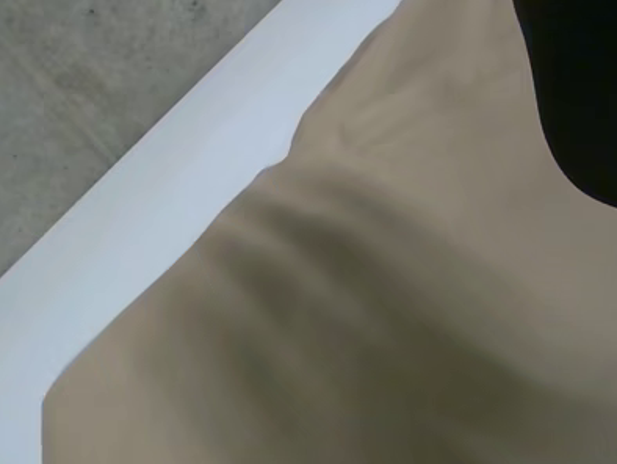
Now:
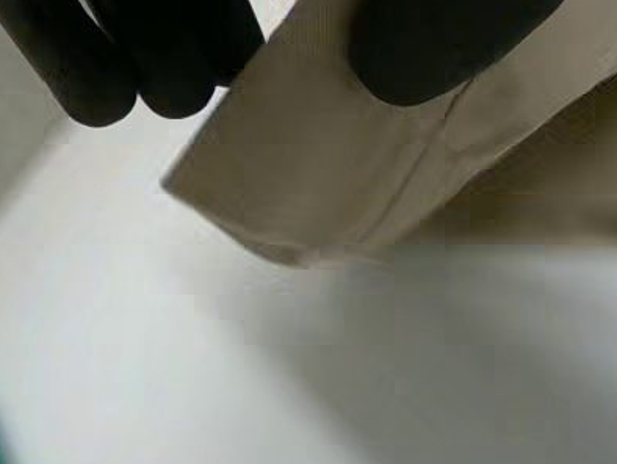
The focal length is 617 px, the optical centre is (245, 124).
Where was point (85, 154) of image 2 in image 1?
[76, 244]
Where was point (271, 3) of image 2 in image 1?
[235, 137]
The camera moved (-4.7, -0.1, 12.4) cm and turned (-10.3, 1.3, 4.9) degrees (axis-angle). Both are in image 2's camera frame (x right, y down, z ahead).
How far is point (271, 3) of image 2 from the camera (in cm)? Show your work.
Match in image 1: (235, 137)
Lens distortion: small
Without the rotation = (235, 137) rotated by (10.3, -1.3, -4.9) degrees = (217, 27)
Shift in x = 217 - 271 = -54 px
Pixels from centre = 217 - 245 = -28 px
Depth = (focal length × move right - pixels from centre × move ahead) / shift = (617 × (-4.7) - (-28) × 12.4) / (-54) = (-2899.9 - (-347.2)) / (-54) = -2552.7 / (-54) = 47.3 cm
